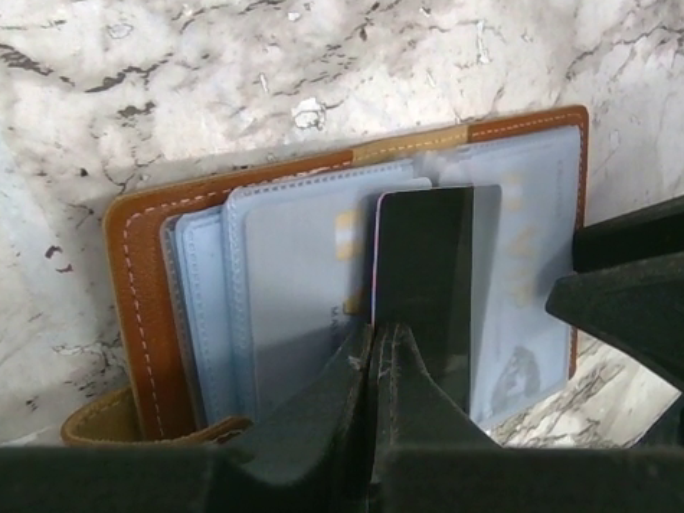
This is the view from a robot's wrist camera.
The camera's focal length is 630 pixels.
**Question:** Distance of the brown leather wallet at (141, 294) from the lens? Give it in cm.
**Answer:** Its depth is about 12.6 centimetres.

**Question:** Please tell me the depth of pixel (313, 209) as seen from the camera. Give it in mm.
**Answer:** 144 millimetres.

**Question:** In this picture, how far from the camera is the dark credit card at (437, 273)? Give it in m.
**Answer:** I'd estimate 0.168 metres.

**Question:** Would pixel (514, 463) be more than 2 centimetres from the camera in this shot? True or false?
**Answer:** True.

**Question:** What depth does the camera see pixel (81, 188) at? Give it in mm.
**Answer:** About 123 millimetres from the camera.

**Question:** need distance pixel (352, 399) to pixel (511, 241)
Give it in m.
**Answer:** Around 0.106 metres.

